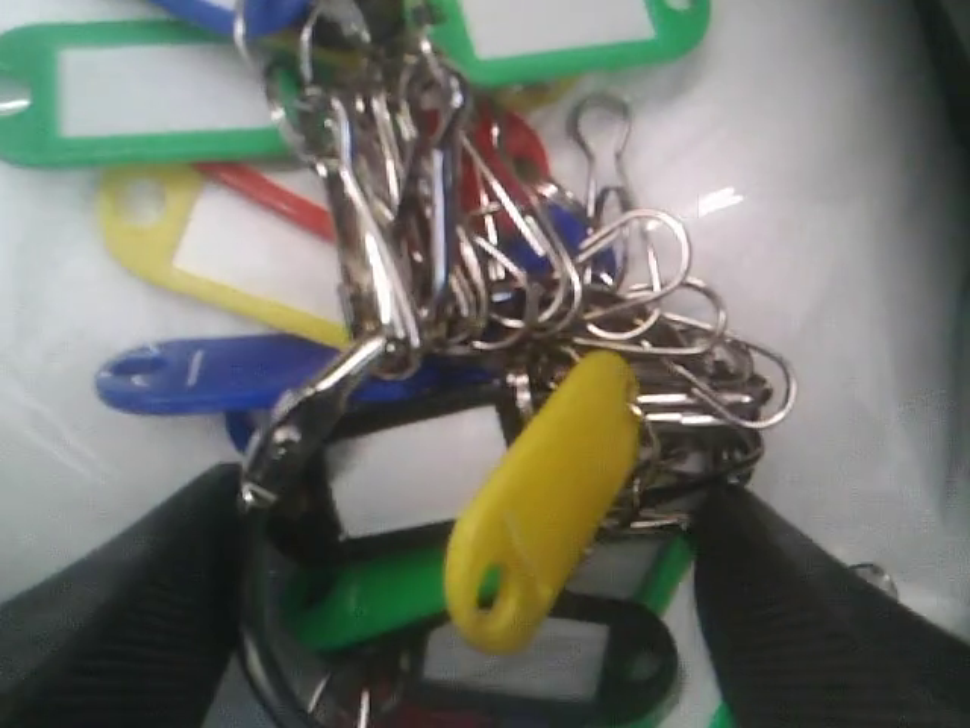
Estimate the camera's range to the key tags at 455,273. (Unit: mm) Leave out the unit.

103

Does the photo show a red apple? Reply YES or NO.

NO.

